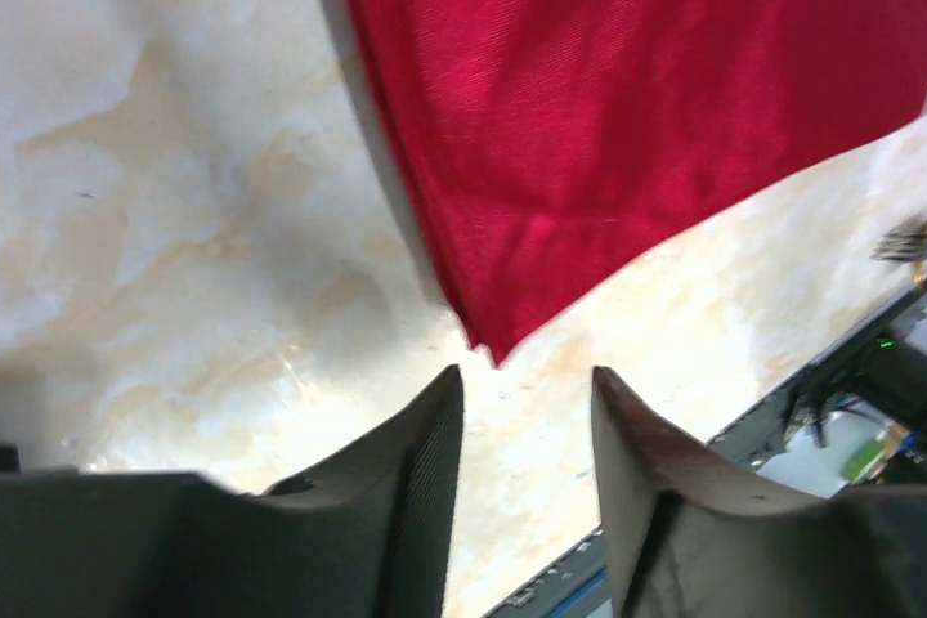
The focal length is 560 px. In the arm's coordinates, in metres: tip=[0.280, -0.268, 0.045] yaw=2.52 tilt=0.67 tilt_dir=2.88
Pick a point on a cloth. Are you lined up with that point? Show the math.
Cloth: at (592, 119)
Where the gripper would land if lowered vertically: (483, 338)
Error right in the picture: about 0.041 m
Error up in the picture: about 0.055 m
Picture right, in the arm's axes = (cos(yaw), sin(yaw)) = (cos(2.52), sin(2.52)) = (-0.813, 0.582)
Picture up, in the arm's axes = (-sin(yaw), cos(yaw)) = (-0.582, -0.813)
Move = error right * picture right + error up * picture up = 0.041 * (-0.813, 0.582) + 0.055 * (-0.582, -0.813) = (-0.065, -0.021) m
Target = tip + move = (0.280, -0.268) + (-0.065, -0.021) = (0.215, -0.289) m
Length of the move = sqrt((-0.065)^2 + (-0.021)^2) = 0.068 m
Lined up (within 0.02 m)? 0.068 >= 0.02, so no
